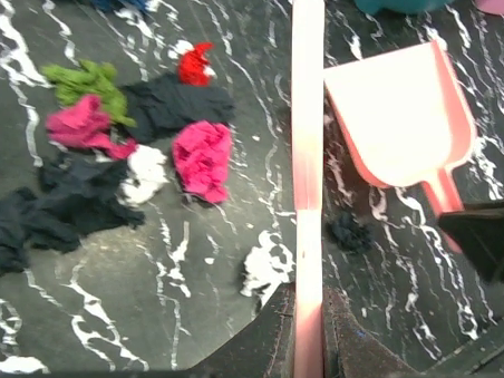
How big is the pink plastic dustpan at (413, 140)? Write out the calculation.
Actual size: about 17.3 cm
Edge pixels: (381, 54), (441, 213)
Apparent size = sqrt((441 - 381)^2 + (213 - 54)^2) = 170 px
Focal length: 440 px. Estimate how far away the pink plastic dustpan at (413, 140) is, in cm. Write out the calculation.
Distance from the camera = focal length * actual size / apparent size = 440 * 17.3 / 170 = 44.8 cm
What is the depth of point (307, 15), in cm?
13.7
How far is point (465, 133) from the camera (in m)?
0.44
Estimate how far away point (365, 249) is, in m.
0.45
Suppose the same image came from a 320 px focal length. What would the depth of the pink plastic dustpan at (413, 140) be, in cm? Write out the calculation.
Distance from the camera = focal length * actual size / apparent size = 320 * 17.3 / 170 = 32.6 cm
